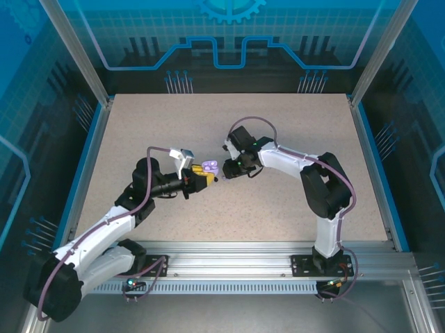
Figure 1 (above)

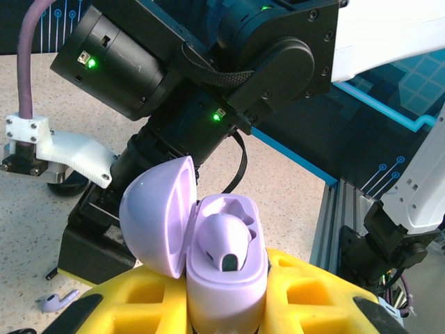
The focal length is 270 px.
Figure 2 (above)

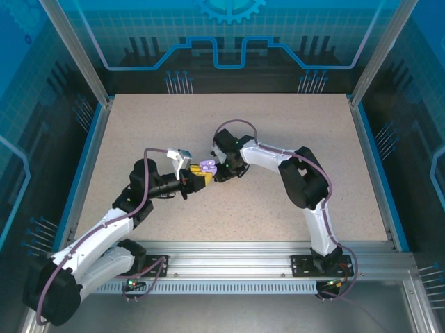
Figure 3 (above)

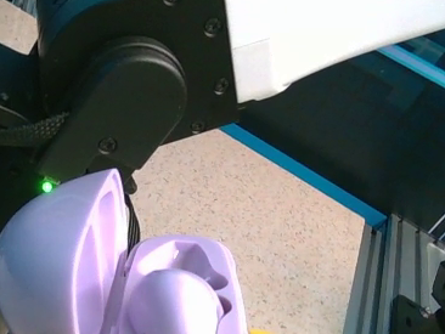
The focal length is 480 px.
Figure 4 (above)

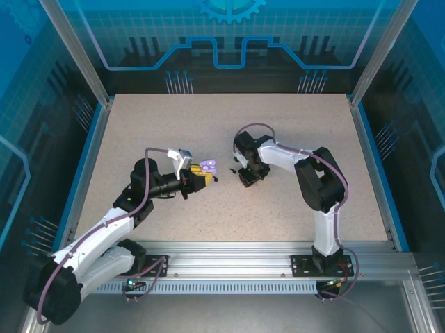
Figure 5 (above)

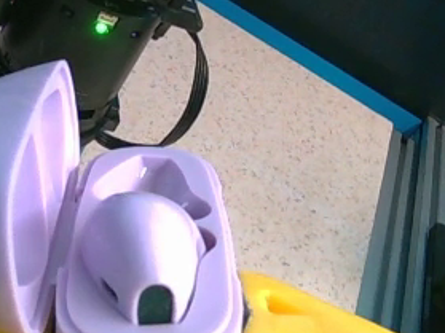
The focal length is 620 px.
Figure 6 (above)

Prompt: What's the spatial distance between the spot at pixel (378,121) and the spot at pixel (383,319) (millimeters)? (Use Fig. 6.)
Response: 271

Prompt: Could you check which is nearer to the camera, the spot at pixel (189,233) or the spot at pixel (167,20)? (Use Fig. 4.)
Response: spot at pixel (167,20)

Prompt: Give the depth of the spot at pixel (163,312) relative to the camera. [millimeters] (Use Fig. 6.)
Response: 64

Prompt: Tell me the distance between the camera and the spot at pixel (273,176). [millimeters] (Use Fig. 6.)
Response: 545

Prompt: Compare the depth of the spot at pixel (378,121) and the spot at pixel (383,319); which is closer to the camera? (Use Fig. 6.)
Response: spot at pixel (383,319)

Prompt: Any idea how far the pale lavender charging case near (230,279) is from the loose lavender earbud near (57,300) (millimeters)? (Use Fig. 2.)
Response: 279

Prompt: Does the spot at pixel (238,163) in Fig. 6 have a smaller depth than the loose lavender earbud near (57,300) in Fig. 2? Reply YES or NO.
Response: NO

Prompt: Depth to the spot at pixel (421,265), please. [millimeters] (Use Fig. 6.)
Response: 560

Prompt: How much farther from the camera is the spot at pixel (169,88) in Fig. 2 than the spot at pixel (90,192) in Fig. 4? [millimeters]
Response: 101

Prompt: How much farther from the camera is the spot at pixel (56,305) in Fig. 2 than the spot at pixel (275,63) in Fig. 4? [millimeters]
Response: 88

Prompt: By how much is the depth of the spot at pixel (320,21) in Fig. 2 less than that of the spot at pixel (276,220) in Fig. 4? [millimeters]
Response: 449

